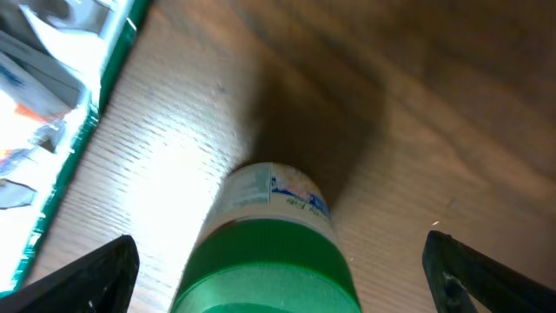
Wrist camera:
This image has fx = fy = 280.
Operator: Please report the distance between the fingertips and the package @ 68,37.
Robot: ~132 mm.
Operator: How far is the lid @ 265,268 from my fingertips?
Robot: ~14 mm.
